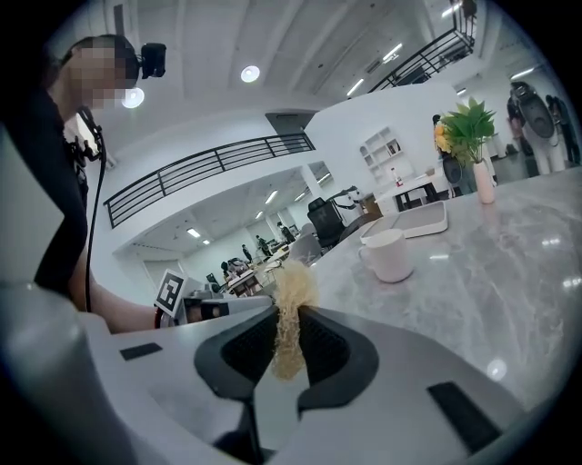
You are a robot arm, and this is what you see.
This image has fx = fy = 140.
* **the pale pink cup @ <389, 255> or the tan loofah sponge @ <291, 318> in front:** tan loofah sponge
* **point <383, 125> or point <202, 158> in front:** point <383, 125>
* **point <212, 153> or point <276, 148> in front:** point <212, 153>
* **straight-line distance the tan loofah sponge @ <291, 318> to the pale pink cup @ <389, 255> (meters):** 0.23
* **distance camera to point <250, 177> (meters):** 3.07
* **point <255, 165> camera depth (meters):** 3.15
